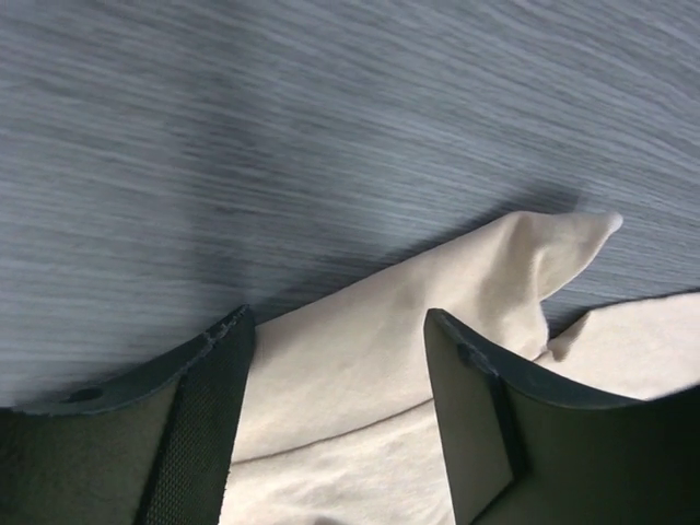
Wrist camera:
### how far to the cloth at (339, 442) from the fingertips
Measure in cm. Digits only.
6.6

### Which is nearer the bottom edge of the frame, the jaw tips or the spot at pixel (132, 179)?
the jaw tips

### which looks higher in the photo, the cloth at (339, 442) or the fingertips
the fingertips

